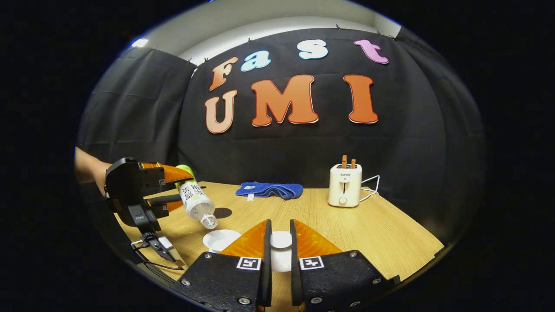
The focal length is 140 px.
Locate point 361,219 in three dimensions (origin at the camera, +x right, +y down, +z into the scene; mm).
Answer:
(250, 206, 325)

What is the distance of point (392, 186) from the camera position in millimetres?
502

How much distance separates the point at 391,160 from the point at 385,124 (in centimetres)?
20.0

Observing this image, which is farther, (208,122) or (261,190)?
(208,122)

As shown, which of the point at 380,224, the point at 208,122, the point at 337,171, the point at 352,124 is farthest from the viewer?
the point at 208,122

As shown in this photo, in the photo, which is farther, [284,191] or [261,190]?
[261,190]

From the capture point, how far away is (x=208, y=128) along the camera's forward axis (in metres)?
0.85

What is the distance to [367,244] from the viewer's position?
20.5cm

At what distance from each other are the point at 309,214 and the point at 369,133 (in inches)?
18.82

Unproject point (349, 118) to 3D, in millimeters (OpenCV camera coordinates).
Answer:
(325, -214, 551)

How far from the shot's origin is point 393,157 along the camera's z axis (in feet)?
1.59

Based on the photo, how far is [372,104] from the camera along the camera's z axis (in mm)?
482

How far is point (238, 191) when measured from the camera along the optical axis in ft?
2.33

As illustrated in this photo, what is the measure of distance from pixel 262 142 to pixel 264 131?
0.07 metres

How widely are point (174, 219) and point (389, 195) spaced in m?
0.96

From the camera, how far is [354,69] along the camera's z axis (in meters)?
0.48

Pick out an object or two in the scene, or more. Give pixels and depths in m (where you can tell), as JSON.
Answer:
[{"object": "dark round coaster", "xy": [223, 213], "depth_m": 0.448}, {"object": "wooden table", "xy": [382, 230], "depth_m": 0.238}, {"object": "blue cloth", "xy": [269, 189], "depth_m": 0.645}, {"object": "cream toaster", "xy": [344, 184], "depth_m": 0.423}, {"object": "white teacup lid", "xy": [280, 240]}, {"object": "open white teacup", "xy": [220, 239]}]

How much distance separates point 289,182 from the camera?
73.5cm
